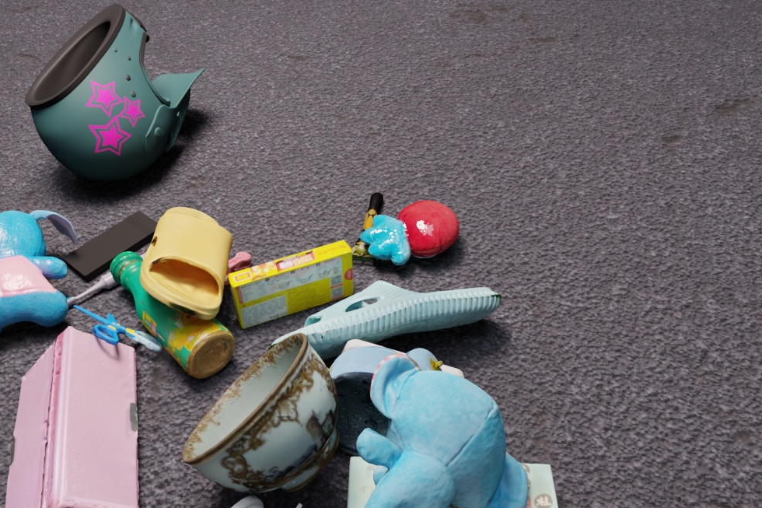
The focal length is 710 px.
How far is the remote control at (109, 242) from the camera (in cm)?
100.4
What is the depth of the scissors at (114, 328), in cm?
86.1
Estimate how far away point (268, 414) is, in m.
0.61
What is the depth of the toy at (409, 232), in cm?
93.9
